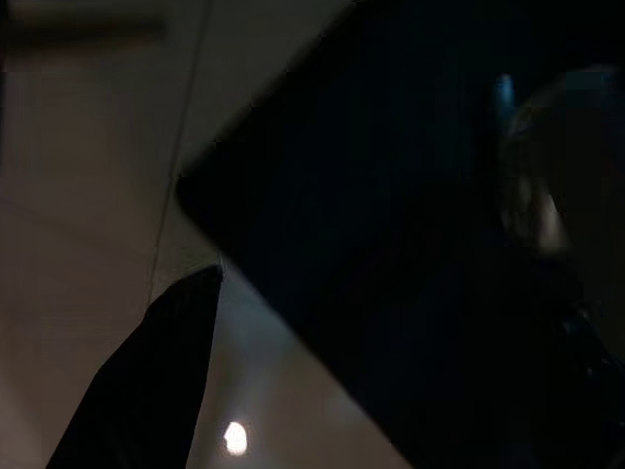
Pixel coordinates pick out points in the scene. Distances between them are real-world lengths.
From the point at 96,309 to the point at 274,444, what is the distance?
0.427m

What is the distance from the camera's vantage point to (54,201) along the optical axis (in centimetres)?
80.0

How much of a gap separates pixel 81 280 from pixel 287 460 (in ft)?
1.728

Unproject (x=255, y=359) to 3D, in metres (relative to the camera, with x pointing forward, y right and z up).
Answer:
(0.794, -0.101, -0.223)

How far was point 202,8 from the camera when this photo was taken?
1.996ft

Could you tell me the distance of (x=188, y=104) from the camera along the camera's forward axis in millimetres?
664

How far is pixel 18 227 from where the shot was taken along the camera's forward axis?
822 mm

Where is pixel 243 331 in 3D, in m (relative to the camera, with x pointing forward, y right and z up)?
(0.782, -0.120, -0.171)

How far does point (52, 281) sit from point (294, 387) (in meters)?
0.487

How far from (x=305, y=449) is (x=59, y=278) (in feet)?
1.855

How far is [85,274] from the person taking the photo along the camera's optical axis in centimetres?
81.9

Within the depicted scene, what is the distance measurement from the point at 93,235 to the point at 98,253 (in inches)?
1.28

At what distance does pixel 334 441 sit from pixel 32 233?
2.224ft

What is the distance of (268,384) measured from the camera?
0.822m

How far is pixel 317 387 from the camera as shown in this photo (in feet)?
2.597

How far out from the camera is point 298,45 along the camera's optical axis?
1.969 feet

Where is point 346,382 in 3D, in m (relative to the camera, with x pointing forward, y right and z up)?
(0.775, 0.061, -0.258)

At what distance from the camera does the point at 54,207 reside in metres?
0.802
